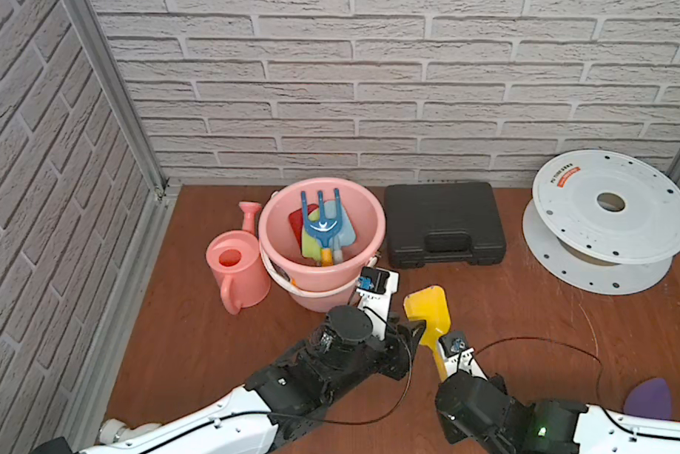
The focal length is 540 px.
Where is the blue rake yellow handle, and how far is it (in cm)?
(325, 235), 99.1 cm
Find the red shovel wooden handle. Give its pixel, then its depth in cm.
(296, 227), 100.0 cm
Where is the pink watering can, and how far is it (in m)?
(245, 280), 0.945 m
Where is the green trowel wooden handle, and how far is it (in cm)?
(311, 246), 100.0 cm
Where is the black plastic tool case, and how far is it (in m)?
(462, 222), 1.099 m
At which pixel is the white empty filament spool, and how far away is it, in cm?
(610, 223), 103.8 cm
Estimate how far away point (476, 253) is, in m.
1.052
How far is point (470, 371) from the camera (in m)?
0.711
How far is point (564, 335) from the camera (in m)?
0.995
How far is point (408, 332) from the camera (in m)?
0.711
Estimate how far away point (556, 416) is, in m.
0.598
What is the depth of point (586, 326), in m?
1.004
